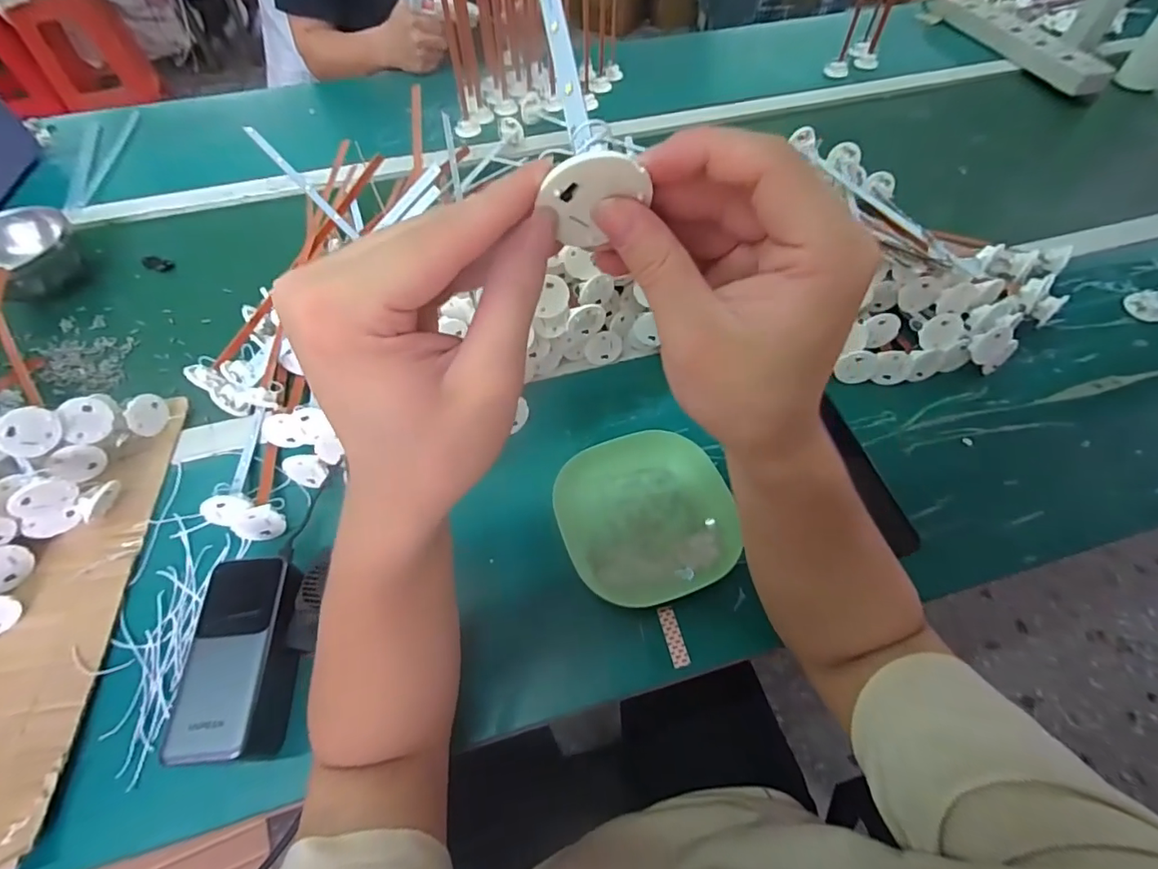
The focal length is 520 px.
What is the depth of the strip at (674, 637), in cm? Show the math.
Edge pixels: (664, 606), (684, 668)
Physical size ≈ 5.0 cm
Size in the image = sqrt((684 - 664)^2 + (668 - 606)^2) = 65 px
Depth = focal length * physical size / size in the image = 520 * 5.0 / 65 = 40.0 cm
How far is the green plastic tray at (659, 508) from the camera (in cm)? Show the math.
Edge pixels: (565, 548), (728, 486)
Physical size ≈ 14.7 cm
Size in the image = sqrt((728 - 565)^2 + (548 - 486)^2) = 174 px
Depth = focal length * physical size / size in the image = 520 * 14.7 / 174 = 43.9 cm
